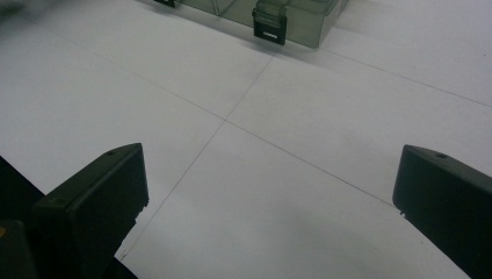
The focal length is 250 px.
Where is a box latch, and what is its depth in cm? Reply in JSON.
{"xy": [269, 27], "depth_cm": 19.0}
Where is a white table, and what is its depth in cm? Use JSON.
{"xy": [261, 116], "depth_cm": 18.0}
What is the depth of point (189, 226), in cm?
15.2
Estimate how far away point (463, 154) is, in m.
0.152
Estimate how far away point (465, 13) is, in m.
0.202
